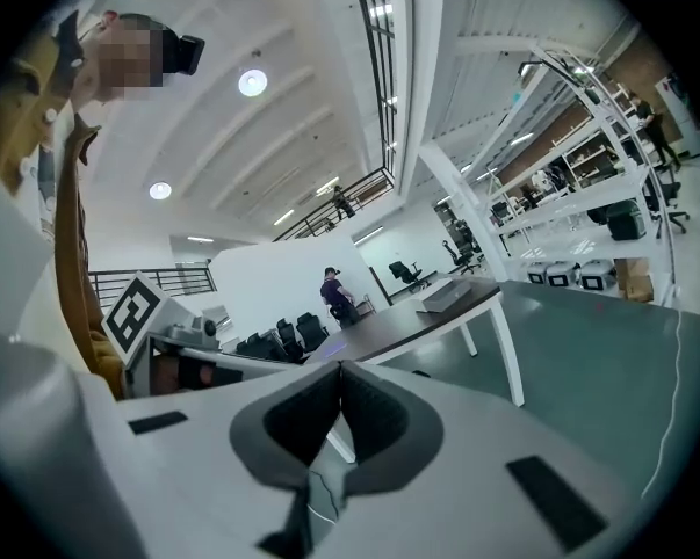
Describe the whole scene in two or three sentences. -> A fisheye view shows a large, bright indoor workspace with white walls, a high ceiling and a green-grey floor. A gripper's dark jaws are in the foreground, with a dark-topped table, a black-and-white square marker and office chairs beyond it. Several people are around the space, including one close by at the upper left and one on a raised level behind a railing.
If I'm looking through this camera, how far away is the box located at x=453, y=295? (in metres) Just the number. -> 0.81
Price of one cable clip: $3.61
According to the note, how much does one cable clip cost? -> $3.61
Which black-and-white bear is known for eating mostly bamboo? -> The giant panda
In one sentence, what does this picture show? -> It shows a wide-angle view past a gripper's dark jaws into a spacious workshop or office with tables, chairs and a few people.
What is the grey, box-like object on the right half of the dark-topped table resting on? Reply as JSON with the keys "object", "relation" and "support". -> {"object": "grey box-like object", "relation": "on", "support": "dark-topped table"}
